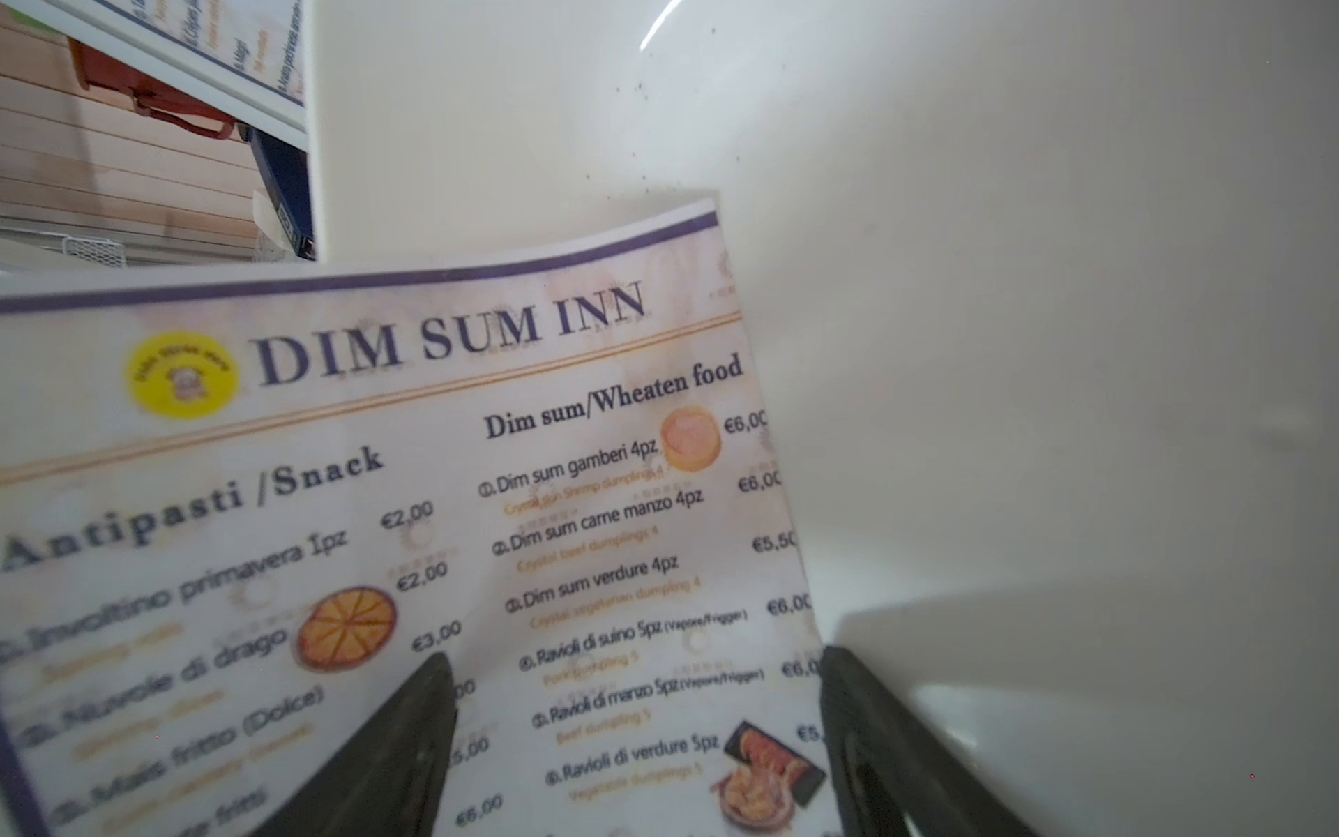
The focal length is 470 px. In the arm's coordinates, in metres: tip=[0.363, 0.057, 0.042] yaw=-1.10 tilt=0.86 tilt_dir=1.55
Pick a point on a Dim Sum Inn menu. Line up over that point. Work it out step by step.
Dim Sum Inn menu: at (337, 483)
Where the gripper would land: (660, 669)
Offset right in the picture ≈ -0.042 m
Offset up in the picture ≈ 0.037 m
Picture right, in the arm's axes = (cos(yaw), sin(yaw)) = (cos(-1.10), sin(-1.10)) = (0.454, -0.891)
Picture up, in the arm's axes = (-sin(yaw), cos(yaw)) = (0.891, 0.454)
Move = offset right × picture right + offset up × picture up = -0.042 × (0.454, -0.891) + 0.037 × (0.891, 0.454) = (0.014, 0.054) m
New position = tip + move = (0.363, 0.057) + (0.014, 0.054) = (0.377, 0.111) m
Distance to move = √(0.014² + 0.054²) = 0.056 m
Lined up already (within 0.02 m)? 0.056 ≥ 0.02, so no
